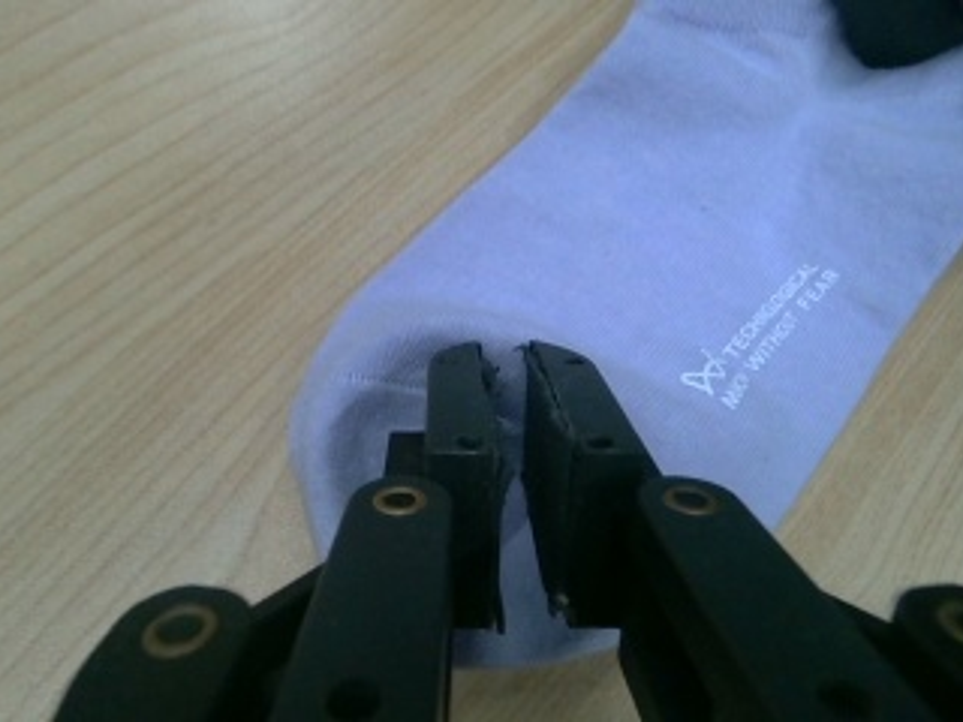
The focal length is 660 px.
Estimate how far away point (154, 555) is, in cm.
10.9
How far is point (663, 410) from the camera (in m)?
0.10
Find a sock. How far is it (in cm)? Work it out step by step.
Position in the image: (714, 233)
Edge pixels: (534, 130), (839, 425)
Apparent span = sqrt((839 - 534)^2 + (425 - 130)^2) = 424 px
True span: about 8.0 cm
Distance from the camera = focal length * true span / apparent span = 660 * 8.0 / 424 = 12.5 cm
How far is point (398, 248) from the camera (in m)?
0.13
